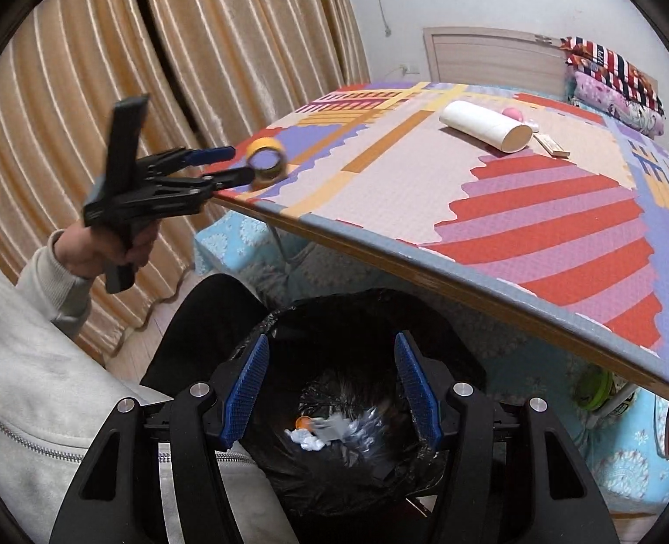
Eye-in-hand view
depth of the point at [365, 137]: 304 mm
farther item, the point at [381, 316] vs the point at [281, 331]: the point at [281, 331]
distance between the point at [365, 137] and the point at [292, 145]: 112 mm
distance from camera to the point at [379, 55]: 1694 mm
the point at [263, 407] observed depth: 305 mm
